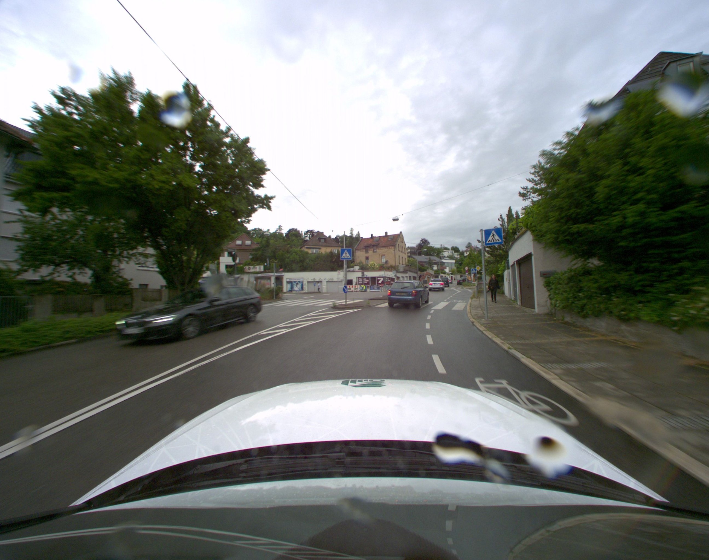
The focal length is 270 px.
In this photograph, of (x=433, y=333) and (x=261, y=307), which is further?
(x=261, y=307)

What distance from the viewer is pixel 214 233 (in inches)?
551

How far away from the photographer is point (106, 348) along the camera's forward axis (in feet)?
22.5

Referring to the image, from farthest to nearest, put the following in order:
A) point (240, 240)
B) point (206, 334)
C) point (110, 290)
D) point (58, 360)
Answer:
point (240, 240), point (110, 290), point (206, 334), point (58, 360)

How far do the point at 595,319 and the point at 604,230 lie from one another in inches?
105

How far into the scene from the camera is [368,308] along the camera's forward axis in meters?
13.5

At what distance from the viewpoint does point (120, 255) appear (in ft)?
55.4

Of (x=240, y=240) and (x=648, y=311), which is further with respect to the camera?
(x=240, y=240)

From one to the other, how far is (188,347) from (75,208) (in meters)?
7.31

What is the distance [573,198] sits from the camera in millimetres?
5310

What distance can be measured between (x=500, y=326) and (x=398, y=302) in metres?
5.76

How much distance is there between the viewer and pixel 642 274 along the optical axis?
5139 millimetres

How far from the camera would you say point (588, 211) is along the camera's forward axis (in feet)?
17.8

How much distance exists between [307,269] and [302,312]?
36.2m

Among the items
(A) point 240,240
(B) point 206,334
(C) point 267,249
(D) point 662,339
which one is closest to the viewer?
(D) point 662,339

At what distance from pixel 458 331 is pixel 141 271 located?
27.1 m

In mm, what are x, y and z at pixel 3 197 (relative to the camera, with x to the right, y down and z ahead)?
(-12718, -2839, 9474)

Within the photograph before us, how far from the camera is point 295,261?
1907 inches

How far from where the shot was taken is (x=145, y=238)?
41.0 ft

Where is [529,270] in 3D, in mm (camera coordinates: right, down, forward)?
(7316, -357, 11397)

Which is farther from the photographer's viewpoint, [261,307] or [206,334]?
[261,307]

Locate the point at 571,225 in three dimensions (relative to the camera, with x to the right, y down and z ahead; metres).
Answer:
(4.61, -1.13, 5.76)

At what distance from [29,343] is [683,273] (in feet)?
49.5
